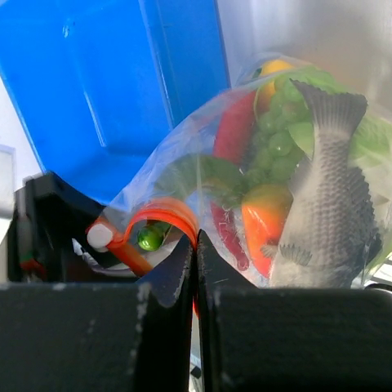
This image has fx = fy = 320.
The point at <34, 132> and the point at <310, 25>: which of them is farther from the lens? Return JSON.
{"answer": "point at <34, 132>"}
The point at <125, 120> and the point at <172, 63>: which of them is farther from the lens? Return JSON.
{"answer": "point at <125, 120>"}
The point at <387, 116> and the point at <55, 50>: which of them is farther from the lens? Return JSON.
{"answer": "point at <55, 50>"}
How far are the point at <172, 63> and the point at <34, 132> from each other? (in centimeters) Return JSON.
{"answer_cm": 37.1}
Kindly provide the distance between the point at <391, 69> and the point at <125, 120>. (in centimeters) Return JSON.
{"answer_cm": 41.4}
